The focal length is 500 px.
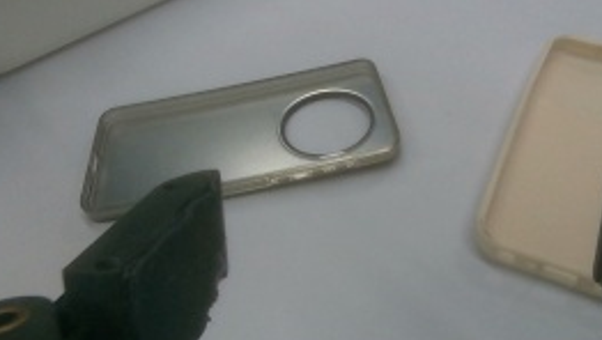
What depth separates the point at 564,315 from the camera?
189mm

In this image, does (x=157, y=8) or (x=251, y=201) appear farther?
(x=157, y=8)

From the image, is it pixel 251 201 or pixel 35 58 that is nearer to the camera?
pixel 251 201

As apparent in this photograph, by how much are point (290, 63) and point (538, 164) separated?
0.167 meters

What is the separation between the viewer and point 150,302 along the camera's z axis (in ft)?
0.234

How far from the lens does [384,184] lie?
250 millimetres

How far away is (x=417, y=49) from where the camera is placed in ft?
1.039

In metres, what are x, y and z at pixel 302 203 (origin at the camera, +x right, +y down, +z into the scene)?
(0.001, 0.017, 0.251)

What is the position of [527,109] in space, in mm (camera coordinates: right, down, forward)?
(126, -34, 265)

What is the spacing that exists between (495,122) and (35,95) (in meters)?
0.286

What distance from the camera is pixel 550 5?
328 mm

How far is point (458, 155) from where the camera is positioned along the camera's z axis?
25.4 cm

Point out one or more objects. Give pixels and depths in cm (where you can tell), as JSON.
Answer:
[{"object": "beige phone case", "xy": [584, 157], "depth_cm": 23.4}, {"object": "clear grey phone case", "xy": [240, 136]}]

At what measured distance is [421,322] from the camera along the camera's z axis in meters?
0.200

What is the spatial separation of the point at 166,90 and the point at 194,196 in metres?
0.254

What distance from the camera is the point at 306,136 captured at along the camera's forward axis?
0.920 feet

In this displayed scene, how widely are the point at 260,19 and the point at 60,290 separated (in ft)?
0.718
